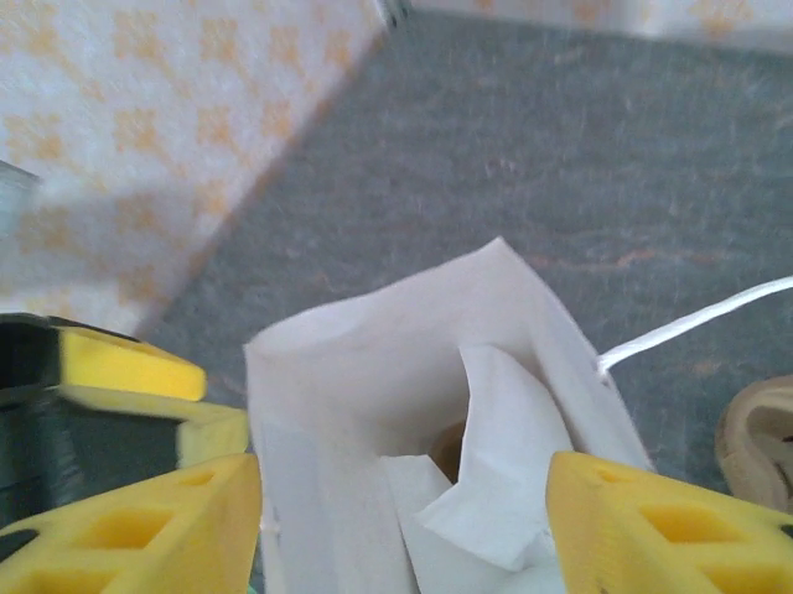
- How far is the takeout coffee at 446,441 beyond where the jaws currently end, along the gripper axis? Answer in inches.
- 8.3 in
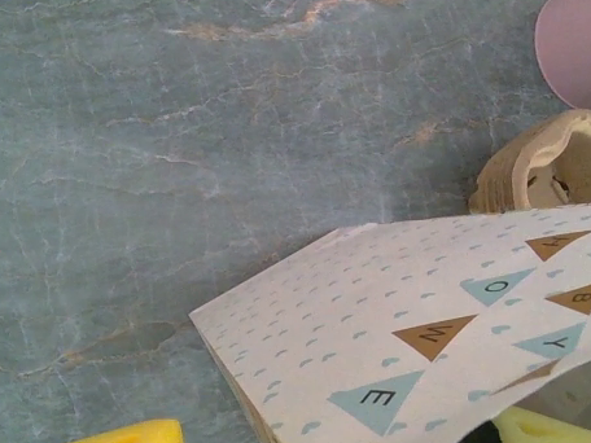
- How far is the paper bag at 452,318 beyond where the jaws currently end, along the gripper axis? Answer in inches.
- 1.1 in
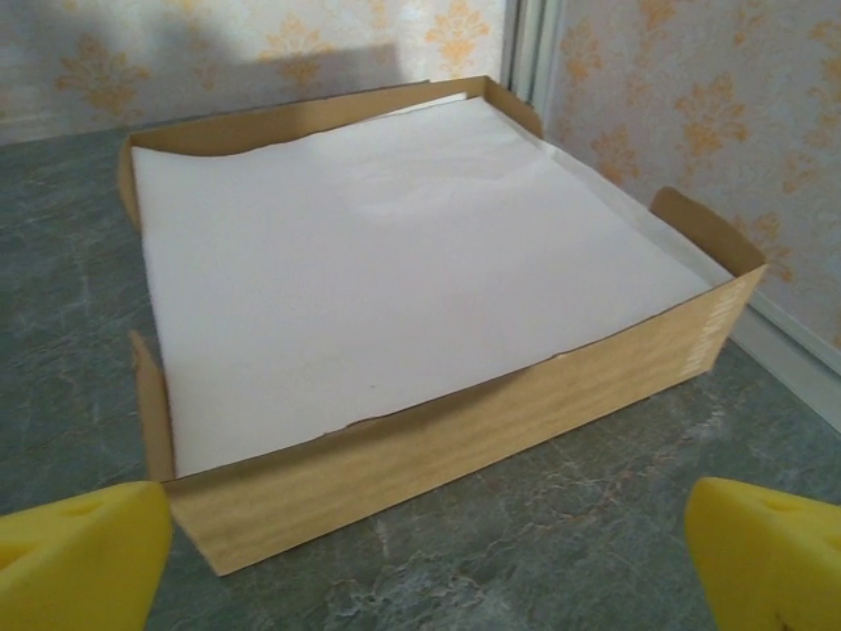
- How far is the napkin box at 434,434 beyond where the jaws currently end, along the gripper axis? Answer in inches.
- 2.1 in
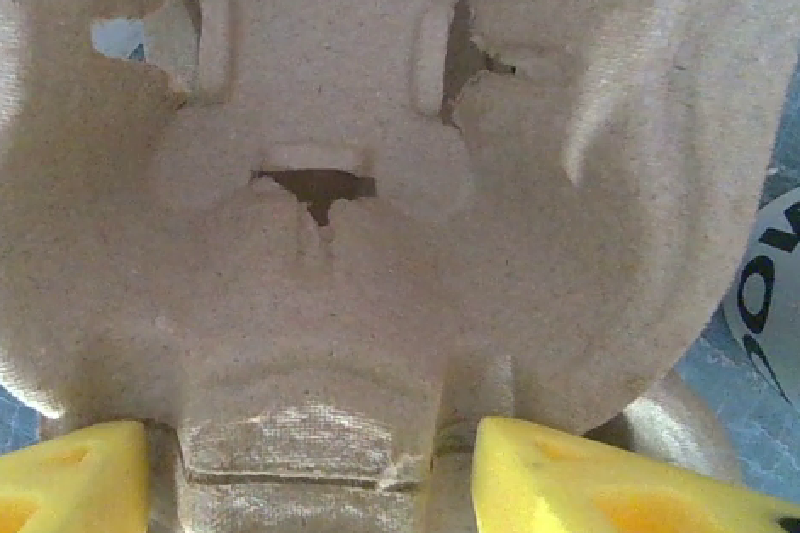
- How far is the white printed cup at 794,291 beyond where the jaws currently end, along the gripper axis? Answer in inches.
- 2.2 in
